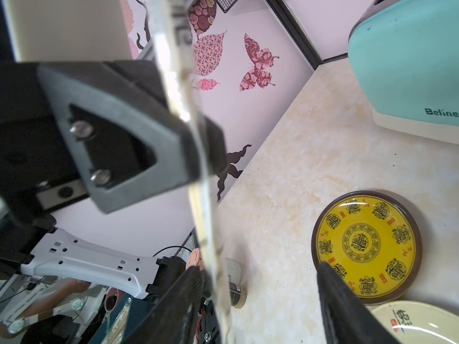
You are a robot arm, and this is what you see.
Prompt: What up/down adjustment of the end effector, in its own frame, centers it on the cream plate @ (417, 323)? Answer in mm. Digits only. Count up as positive.
Response: -139

Prompt: sideways offset the cream plate @ (417, 323) vs gripper
Answer in mm. Digits only. Positive means right.
Response: 165

Prompt: The distance from the gripper fingertips to the yellow plate @ (367, 240) is what? Answer in mm. Digits only.
Response: 250

